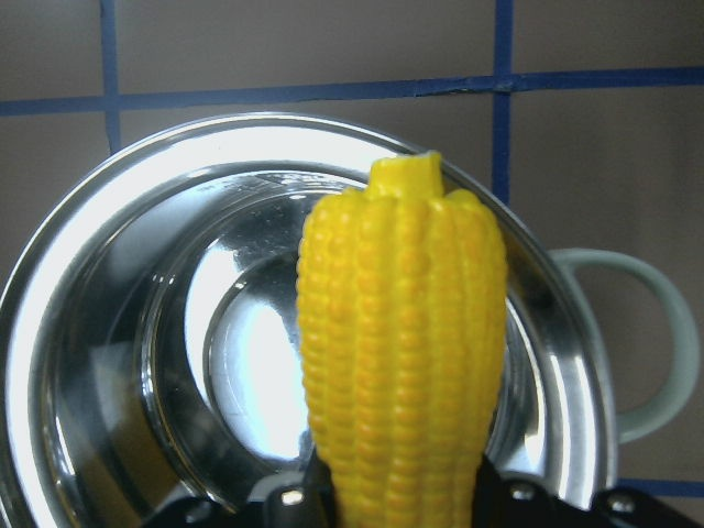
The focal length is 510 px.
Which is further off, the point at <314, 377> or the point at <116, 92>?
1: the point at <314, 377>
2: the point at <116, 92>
2
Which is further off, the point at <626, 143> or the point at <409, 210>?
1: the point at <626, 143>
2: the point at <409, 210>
1
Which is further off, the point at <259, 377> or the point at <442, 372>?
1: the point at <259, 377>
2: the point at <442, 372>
1
